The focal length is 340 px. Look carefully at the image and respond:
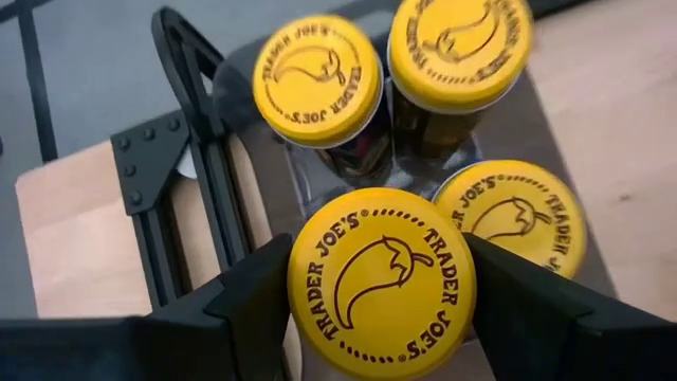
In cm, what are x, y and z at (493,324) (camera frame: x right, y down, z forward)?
(3.7, 3.1, 8.2)

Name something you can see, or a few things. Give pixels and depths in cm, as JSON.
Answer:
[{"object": "yellow jar", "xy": [383, 285], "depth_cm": 8.2}]

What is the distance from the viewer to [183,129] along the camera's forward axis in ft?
0.739

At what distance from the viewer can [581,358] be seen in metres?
0.056

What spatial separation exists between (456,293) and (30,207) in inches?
13.05

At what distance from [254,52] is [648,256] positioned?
0.810ft

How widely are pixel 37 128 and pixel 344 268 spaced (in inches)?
64.23

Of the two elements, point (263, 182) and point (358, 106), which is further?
point (263, 182)

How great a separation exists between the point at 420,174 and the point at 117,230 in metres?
0.220

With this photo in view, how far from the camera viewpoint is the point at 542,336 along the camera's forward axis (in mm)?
65

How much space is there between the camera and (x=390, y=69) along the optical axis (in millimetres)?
119

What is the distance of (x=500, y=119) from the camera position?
216mm

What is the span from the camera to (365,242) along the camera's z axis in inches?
3.32

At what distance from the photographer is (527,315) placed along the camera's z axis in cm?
6.9

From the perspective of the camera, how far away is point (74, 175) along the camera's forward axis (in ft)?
0.862

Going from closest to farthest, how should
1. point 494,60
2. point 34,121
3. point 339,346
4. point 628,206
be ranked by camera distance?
point 339,346
point 494,60
point 628,206
point 34,121

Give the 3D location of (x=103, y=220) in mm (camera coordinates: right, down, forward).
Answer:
(-178, 20, 254)

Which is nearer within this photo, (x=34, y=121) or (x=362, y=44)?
(x=362, y=44)
